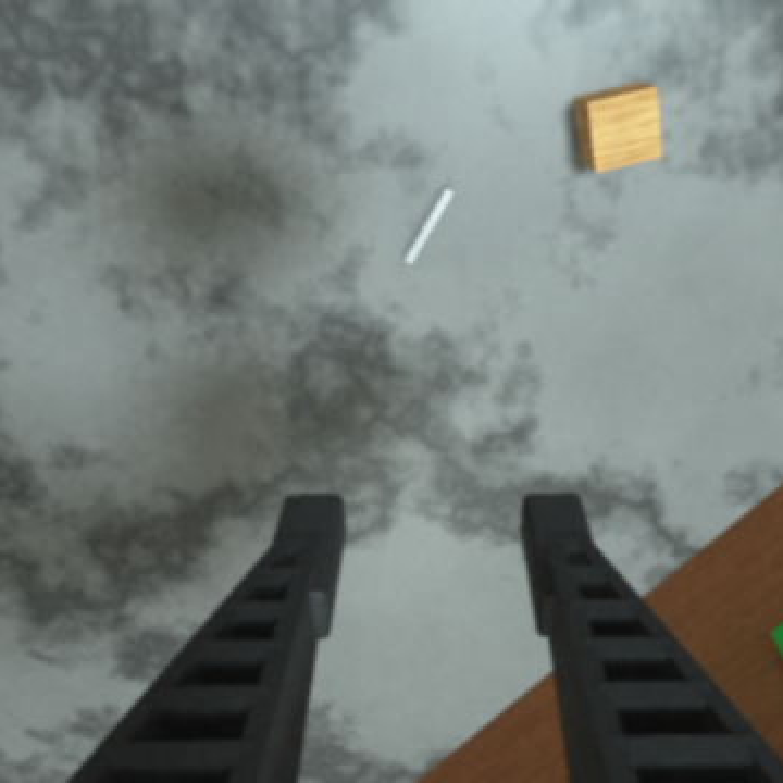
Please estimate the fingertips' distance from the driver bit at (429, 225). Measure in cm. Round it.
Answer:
20 centimetres away.
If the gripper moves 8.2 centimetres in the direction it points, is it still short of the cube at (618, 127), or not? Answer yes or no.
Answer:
yes
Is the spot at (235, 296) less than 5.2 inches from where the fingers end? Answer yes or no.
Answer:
no
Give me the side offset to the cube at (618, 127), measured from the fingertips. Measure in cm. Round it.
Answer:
For the cube at (618, 127): 7 centimetres right.
